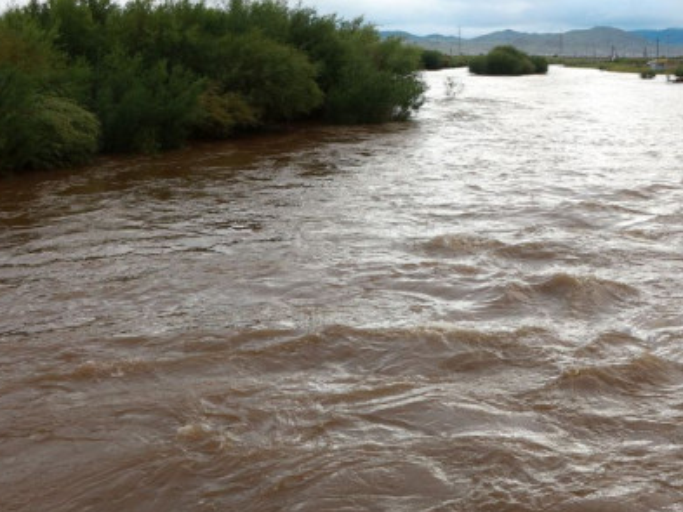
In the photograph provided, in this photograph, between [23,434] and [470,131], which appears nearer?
[23,434]

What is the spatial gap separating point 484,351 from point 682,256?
17.7ft

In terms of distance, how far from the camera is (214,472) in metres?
5.49

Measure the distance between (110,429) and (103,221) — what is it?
852 centimetres

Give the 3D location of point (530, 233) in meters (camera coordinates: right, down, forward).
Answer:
(3.23, -0.38, 12.76)

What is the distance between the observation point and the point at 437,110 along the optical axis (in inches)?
1683

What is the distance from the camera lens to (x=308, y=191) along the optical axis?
1753 cm

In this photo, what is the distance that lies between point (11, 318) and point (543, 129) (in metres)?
28.3

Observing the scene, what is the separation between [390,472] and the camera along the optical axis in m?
5.42

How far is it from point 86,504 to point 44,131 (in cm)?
1532

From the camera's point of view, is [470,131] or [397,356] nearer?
[397,356]

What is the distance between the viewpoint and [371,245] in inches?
474

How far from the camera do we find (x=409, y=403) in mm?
6475

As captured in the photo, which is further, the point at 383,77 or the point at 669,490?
the point at 383,77

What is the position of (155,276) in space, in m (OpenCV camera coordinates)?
(-2.43, 0.26, 10.52)

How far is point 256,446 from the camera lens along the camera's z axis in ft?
19.1

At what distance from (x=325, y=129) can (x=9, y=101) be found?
625 inches

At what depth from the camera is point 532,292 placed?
30.9 feet

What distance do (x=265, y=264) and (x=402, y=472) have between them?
6.02m

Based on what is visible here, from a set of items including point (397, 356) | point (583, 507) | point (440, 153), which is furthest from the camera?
point (440, 153)

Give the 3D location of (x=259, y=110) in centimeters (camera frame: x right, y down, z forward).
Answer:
(-294, -536, 2833)

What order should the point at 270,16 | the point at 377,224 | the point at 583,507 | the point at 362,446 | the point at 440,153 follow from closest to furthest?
the point at 583,507 < the point at 362,446 < the point at 377,224 < the point at 440,153 < the point at 270,16

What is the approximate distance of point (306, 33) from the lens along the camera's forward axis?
107ft
